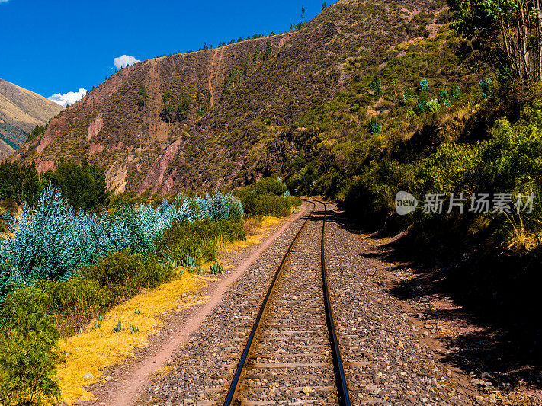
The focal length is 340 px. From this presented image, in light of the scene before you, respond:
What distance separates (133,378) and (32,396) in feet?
4.23

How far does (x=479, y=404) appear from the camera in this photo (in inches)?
160

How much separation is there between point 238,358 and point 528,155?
714 cm

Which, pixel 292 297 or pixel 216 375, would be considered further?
pixel 292 297

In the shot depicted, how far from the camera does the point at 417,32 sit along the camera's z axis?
6943cm

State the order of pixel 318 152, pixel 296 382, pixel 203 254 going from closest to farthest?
pixel 296 382 < pixel 203 254 < pixel 318 152

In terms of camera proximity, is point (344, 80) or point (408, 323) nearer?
point (408, 323)

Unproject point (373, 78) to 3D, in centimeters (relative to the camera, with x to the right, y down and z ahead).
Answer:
(1896, -2313, 6313)

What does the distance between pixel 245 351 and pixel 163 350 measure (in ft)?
5.54

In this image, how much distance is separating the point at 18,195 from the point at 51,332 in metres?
72.9

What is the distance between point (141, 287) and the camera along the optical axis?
375 inches

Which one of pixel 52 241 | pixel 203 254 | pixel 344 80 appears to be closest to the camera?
pixel 52 241

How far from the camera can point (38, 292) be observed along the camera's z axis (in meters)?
6.17

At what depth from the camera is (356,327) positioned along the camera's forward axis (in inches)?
245

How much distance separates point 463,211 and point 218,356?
799 centimetres

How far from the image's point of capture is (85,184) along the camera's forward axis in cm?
6142

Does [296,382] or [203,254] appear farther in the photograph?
[203,254]

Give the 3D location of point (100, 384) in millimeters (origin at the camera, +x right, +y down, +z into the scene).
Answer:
(-2551, 2709, 4915)

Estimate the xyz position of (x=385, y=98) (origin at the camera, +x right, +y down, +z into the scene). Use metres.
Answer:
(18.75, -17.17, 55.84)

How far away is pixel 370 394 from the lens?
13.9 ft

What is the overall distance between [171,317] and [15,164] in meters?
90.0

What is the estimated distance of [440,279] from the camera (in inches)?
338

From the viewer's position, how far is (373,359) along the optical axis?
5.08 meters
